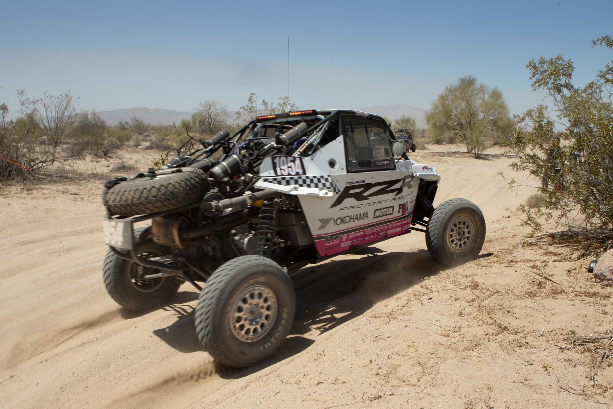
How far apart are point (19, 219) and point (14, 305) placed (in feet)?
16.7

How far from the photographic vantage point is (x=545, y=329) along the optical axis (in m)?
3.66

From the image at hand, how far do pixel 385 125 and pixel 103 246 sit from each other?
530 centimetres

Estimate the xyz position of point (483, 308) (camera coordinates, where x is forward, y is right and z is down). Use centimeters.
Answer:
(418, 181, 106)

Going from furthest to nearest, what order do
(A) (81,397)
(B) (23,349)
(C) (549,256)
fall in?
(C) (549,256) > (B) (23,349) > (A) (81,397)

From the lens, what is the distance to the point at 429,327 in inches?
153

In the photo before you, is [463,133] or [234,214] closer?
[234,214]

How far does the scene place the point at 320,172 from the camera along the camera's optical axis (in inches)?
175

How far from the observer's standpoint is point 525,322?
12.6 ft

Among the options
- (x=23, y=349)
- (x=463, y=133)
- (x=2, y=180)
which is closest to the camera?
(x=23, y=349)

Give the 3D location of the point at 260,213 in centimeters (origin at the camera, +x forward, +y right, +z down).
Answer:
(436, -49, 9)

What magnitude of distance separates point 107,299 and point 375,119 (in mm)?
4127

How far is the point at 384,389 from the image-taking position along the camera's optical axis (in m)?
3.00

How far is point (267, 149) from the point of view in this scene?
458 centimetres

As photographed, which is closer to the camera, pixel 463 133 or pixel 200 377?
pixel 200 377

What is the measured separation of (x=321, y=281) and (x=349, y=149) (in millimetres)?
2095

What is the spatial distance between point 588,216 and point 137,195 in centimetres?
581

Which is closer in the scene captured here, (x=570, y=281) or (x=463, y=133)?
(x=570, y=281)

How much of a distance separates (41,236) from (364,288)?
636 centimetres

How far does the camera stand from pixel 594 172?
5514mm

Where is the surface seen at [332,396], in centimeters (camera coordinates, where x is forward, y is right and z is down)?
(302, 19, 142)

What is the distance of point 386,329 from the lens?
3978 mm

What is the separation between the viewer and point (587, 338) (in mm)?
3361
